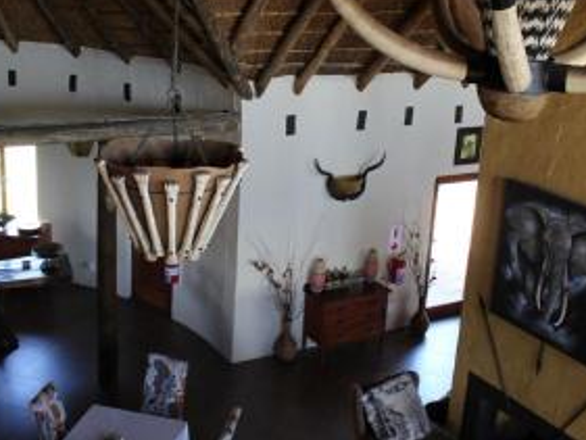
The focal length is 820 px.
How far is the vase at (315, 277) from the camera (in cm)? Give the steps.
Endpoints: (320, 257), (315, 293)
Physical span: about 40.8 cm
Apparent span = sqrt((320 - 315)^2 + (293 - 257)^2) = 36 px
Distance from the camera = focal length * physical span / apparent span = 820 * 40.8 / 36 = 929.3 cm
